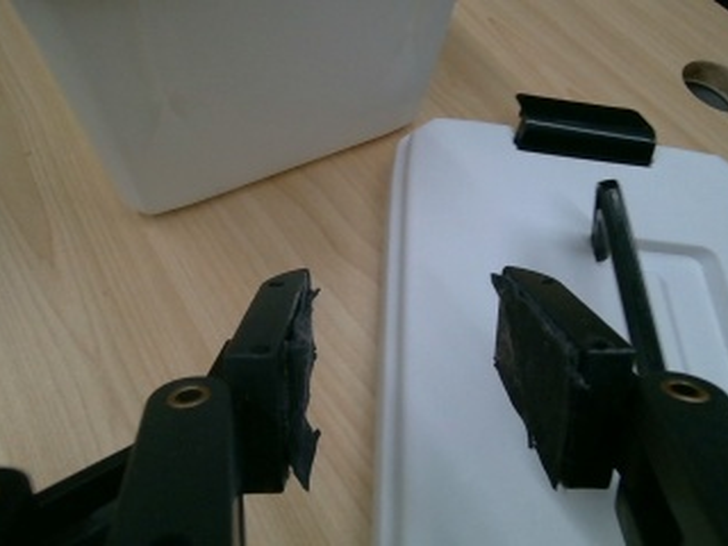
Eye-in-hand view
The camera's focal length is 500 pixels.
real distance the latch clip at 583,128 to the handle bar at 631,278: 3 inches.
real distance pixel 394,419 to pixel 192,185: 5 inches.
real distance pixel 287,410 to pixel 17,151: 9 inches.
